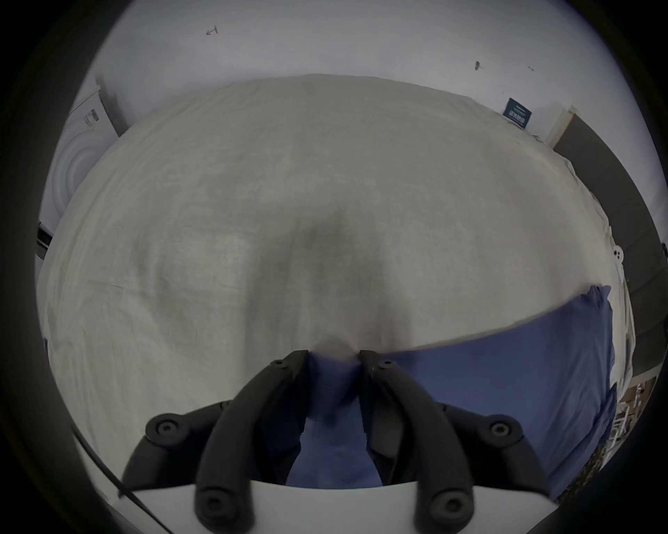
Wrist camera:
Question: How much distance separates the camera from pixel (235, 179)?
(a) 161 mm
(b) 107 mm
Answer: a

Question: Which is farther from the spot the photo was taken from, pixel (343, 227) or pixel (287, 372)?
(a) pixel (287, 372)
(b) pixel (343, 227)
Answer: b

Question: In terms of distance to the camera, which is greater: pixel (208, 259) or pixel (248, 395)?
(a) pixel (248, 395)
(b) pixel (208, 259)
Answer: b

Question: Between pixel (235, 179) and pixel (457, 284), what's the distance?
(a) 468 mm
(b) 314 mm
(c) 211 mm
Answer: c

Question: Not the pixel distance, the real one: how far is pixel (343, 227) from pixel (208, 259)?
(a) 103 mm
(b) 181 mm
Answer: a

